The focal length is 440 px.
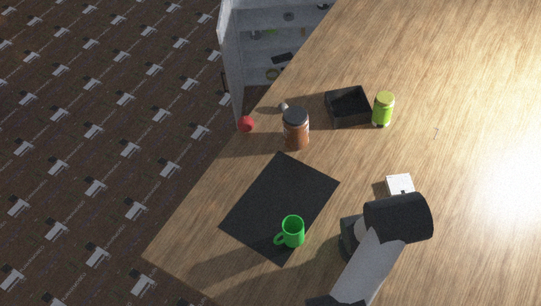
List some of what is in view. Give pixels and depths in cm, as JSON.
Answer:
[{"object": "jar", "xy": [295, 127], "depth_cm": 146.4}, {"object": "box", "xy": [399, 184], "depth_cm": 143.3}, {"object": "mug", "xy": [291, 227], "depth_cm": 138.8}]

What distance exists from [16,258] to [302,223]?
1.840 meters

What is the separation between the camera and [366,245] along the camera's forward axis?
915 millimetres

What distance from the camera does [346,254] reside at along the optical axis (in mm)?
1301

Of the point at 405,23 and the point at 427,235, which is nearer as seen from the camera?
the point at 427,235

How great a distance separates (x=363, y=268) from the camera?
2.940 ft

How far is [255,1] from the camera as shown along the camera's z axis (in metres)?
2.503

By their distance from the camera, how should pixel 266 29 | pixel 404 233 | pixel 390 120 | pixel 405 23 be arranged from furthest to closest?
pixel 266 29, pixel 405 23, pixel 390 120, pixel 404 233

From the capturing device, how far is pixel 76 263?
7.660 feet

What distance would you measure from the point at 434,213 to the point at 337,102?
54.9cm

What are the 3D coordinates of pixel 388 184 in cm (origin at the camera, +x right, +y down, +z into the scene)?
(38.4, 10.3, 143.6)

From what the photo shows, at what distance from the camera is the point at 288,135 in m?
1.509

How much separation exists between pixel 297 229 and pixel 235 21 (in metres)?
1.589

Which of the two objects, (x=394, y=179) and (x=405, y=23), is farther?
(x=405, y=23)

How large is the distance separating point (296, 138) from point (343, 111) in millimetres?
259

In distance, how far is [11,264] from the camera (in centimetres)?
235.6

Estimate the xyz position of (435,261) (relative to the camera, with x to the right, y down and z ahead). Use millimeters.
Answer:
(487, 320, 1307)

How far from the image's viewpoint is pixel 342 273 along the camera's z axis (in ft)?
3.035
